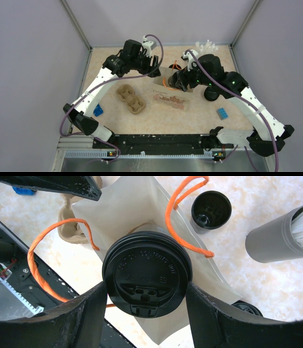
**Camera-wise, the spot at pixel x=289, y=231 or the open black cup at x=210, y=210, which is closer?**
The spot at pixel x=289, y=231.

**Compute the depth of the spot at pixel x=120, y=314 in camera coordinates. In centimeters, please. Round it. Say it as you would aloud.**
Forty-five centimetres.

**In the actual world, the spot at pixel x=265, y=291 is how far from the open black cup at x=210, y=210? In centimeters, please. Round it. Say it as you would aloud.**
Twenty-eight centimetres.

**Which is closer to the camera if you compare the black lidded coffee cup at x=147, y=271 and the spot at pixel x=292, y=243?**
The black lidded coffee cup at x=147, y=271.

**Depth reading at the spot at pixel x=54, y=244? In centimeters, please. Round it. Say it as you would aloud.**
Forty-eight centimetres.

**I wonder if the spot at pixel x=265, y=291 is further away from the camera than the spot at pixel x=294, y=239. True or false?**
True.

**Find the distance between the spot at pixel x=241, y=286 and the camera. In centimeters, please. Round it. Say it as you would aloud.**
Forty-four centimetres.

